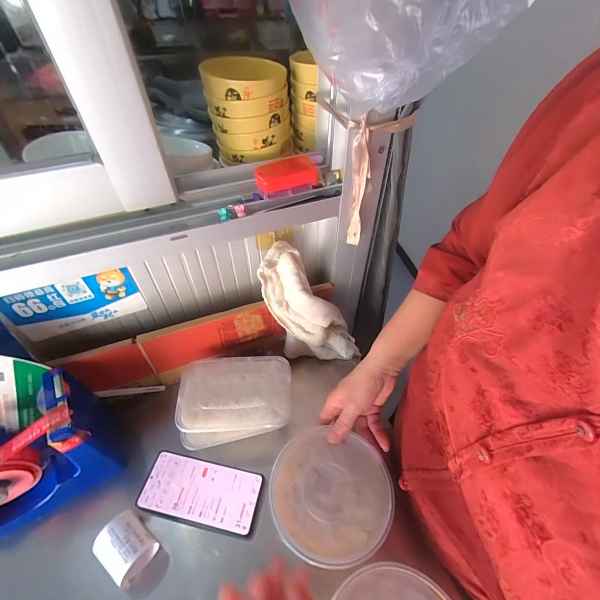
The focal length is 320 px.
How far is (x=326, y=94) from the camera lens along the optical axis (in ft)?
1.308

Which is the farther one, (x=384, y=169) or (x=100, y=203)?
(x=384, y=169)

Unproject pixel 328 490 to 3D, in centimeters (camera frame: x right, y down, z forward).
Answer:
(3.4, 23.1, 38.8)

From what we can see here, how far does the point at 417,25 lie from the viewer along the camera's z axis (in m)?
0.237

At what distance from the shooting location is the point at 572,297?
0.185 metres

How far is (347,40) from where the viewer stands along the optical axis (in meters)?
0.258

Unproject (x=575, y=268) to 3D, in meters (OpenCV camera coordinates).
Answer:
(0.163, -0.019, 0.190)

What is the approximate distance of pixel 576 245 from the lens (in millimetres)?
195

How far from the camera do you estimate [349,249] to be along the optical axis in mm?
484

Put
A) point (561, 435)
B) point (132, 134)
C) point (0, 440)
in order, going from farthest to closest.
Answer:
1. point (0, 440)
2. point (132, 134)
3. point (561, 435)

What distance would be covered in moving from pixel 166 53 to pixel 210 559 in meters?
1.862

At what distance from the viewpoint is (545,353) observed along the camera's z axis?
0.203 metres

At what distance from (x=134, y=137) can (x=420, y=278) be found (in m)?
0.374

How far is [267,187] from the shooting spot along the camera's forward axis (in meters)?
0.387

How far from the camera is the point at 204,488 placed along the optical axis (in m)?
0.436

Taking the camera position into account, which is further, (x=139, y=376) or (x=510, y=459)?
(x=139, y=376)

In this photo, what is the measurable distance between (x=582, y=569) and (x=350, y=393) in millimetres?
255

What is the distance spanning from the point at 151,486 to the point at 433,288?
457mm

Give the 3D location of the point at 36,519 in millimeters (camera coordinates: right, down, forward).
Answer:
(-336, 280, 410)

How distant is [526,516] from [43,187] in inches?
19.38

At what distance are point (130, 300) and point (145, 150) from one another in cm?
20.1

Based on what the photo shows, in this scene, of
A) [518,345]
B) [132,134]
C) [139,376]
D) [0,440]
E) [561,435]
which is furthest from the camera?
[139,376]

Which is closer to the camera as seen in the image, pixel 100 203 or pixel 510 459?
pixel 510 459
